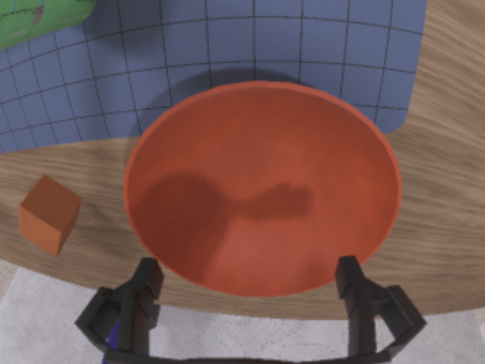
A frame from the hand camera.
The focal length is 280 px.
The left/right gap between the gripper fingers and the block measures 18 centimetres left.
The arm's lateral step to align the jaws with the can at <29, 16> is 10 centimetres left.
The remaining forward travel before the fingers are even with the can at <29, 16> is 2 centimetres.
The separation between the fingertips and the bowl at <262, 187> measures 9 centimetres.
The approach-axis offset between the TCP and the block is 6 centimetres.
